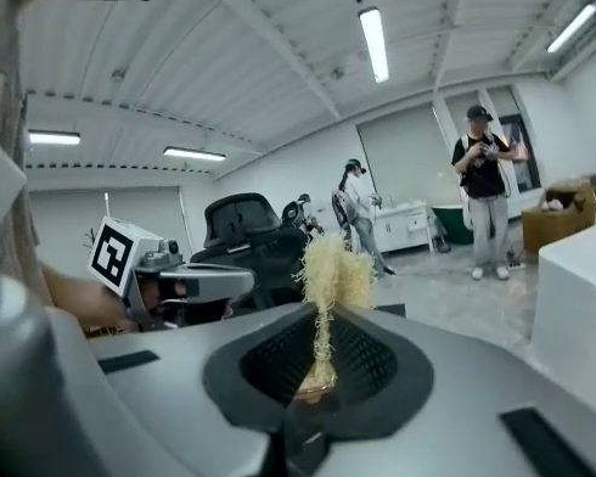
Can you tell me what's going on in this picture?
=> A gripper with dark textured pads is close to a bundle of frizzy, straw-coloured strands, while people in caps stand around a white room behind it.
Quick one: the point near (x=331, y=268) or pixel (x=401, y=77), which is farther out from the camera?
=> pixel (x=401, y=77)
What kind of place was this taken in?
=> It's a bright indoor room with white walls, a ribbed white ceiling and strip lights.
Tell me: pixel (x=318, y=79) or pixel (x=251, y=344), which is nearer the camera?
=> pixel (x=251, y=344)
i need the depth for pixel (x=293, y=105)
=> about 8.4 feet
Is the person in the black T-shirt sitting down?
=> No, they're standing.
